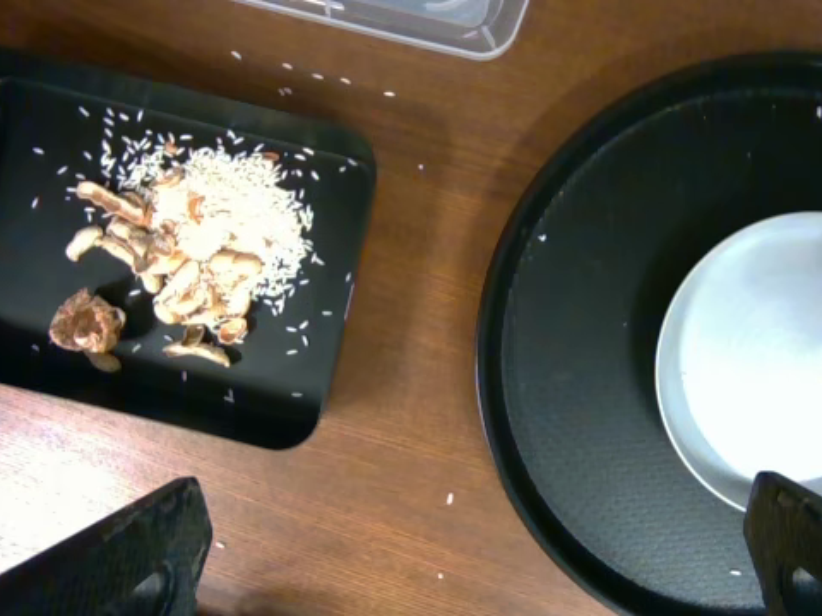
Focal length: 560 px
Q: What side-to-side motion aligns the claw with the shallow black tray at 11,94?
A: Left by 29.7 cm
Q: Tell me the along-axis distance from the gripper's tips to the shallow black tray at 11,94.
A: 29.9 cm
